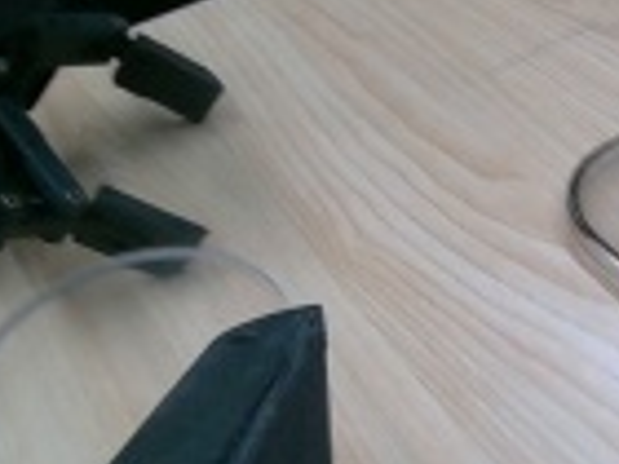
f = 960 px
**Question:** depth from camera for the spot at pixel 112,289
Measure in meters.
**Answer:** 0.374m

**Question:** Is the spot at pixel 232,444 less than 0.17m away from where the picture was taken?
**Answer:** yes

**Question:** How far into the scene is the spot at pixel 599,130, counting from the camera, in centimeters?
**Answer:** 38.1cm

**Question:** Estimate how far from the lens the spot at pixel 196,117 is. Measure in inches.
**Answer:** 17.1in

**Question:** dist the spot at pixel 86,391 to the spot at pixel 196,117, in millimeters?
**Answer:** 144mm

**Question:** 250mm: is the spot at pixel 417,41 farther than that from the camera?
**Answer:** yes

